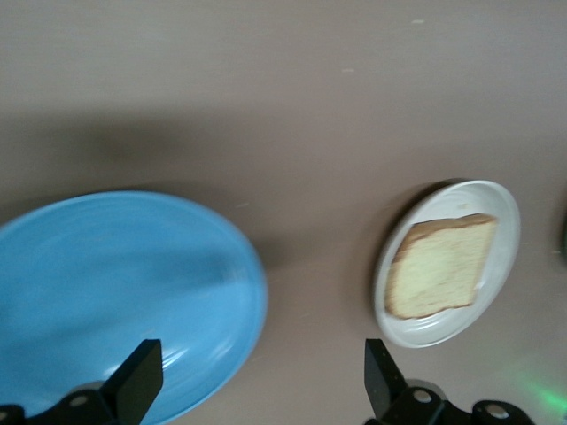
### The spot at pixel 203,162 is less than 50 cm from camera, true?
Yes.

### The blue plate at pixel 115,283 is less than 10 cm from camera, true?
No.

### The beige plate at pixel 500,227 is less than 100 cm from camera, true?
Yes.

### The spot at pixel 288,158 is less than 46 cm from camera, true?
Yes.

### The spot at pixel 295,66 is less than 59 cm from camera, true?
Yes.

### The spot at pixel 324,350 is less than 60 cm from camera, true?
Yes.

